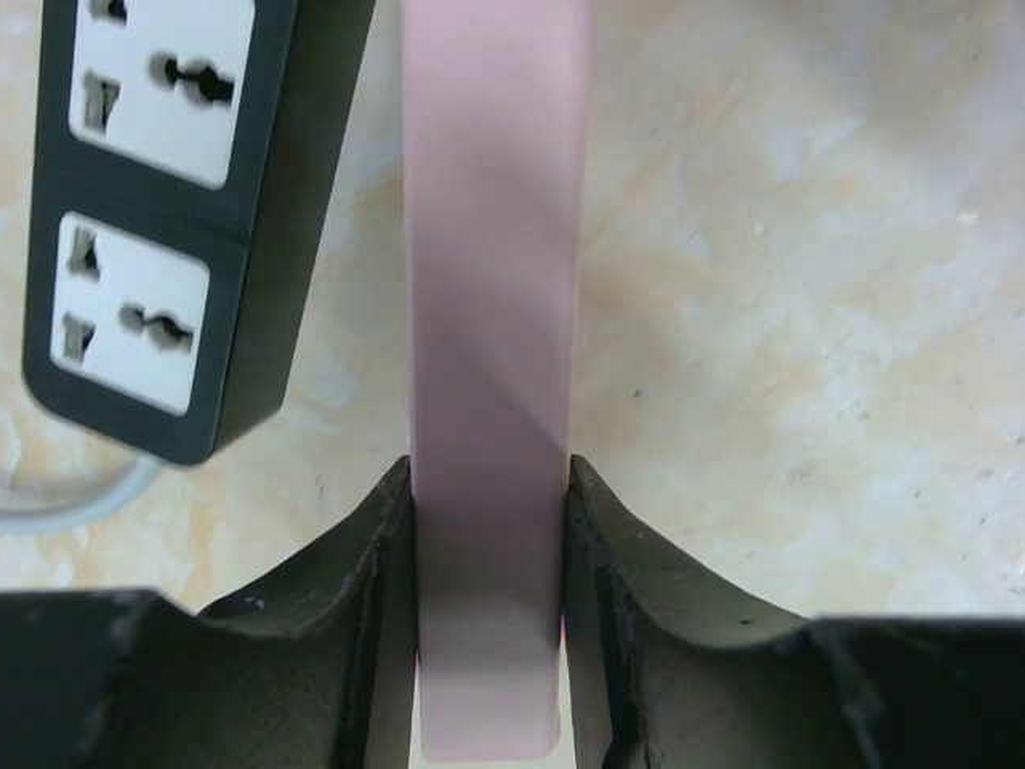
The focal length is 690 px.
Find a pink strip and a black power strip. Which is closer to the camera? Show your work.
Pink strip: pixel (494, 52), depth ~ 10.3 cm
Black power strip: pixel (239, 225), depth ~ 12.4 cm
Compare the depths: 10.3 < 12.4
Answer: pink strip
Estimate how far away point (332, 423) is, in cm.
17.6
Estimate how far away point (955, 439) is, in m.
0.145
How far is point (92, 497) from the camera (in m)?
0.200
